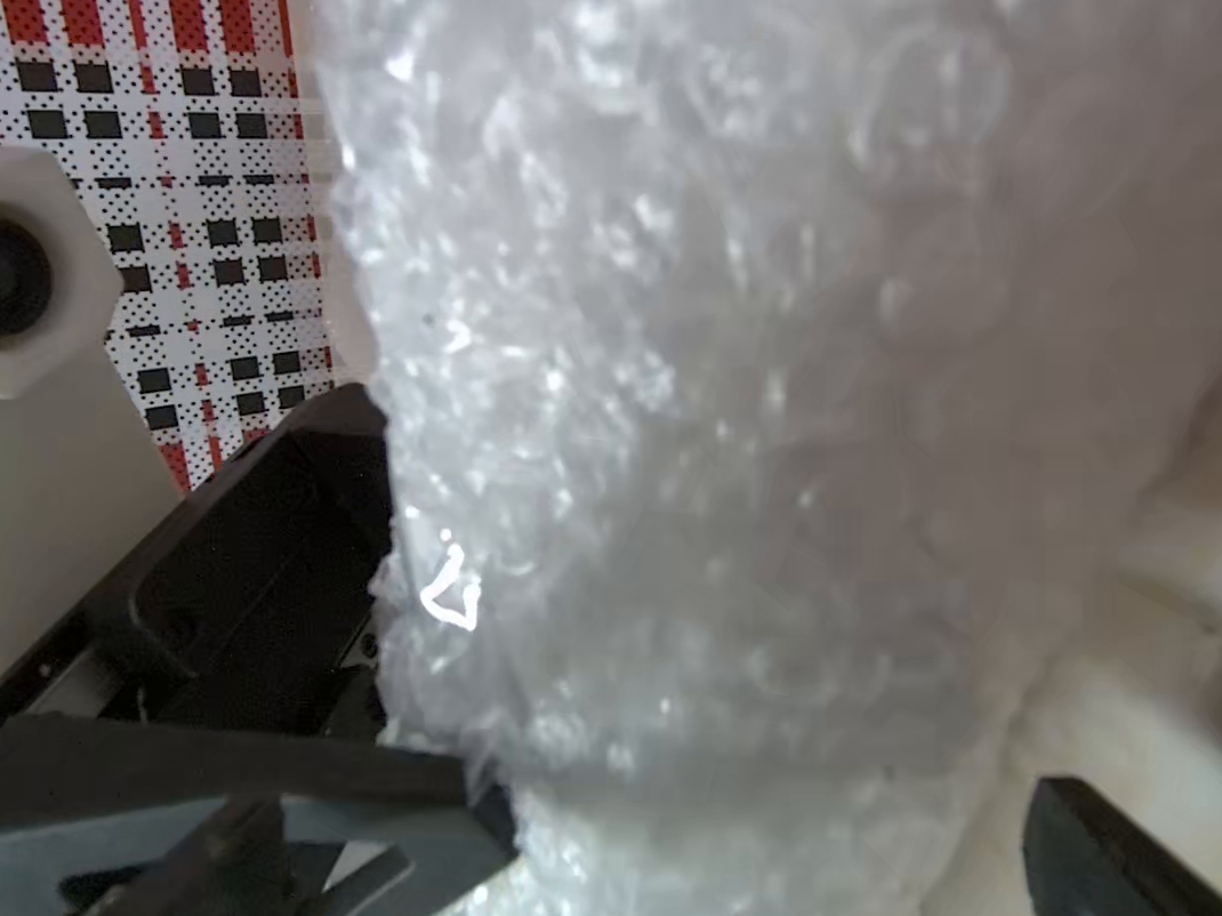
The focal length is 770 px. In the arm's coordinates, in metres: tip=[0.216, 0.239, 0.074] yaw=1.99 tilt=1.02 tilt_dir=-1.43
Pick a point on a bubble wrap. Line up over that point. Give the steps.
Bubble wrap: pixel (860, 77)
Spot straight below the gripper: (662, 850)
Offset right in the image ≈ 0.029 m
Offset up in the image ≈ 0.080 m
Image right, in the arm's axes = (cos(yaw), sin(yaw)) = (cos(1.99), sin(1.99)) = (-0.407, 0.913)
Image up, in the arm's axes = (-sin(yaw), cos(yaw)) = (-0.913, -0.407)
Move = offset right · image right + offset up · image up = 0.029 · (-0.407, 0.913) + 0.080 · (-0.913, -0.407) = (-0.085, -0.006) m
Target = tip + move = (0.216, 0.239) + (-0.085, -0.006) = (0.131, 0.233) m
Distance to move = √((-0.085)² + (-0.006)²) = 0.085 m
Already lined up (within 0.02 m)? 0.085 ≥ 0.02, so no
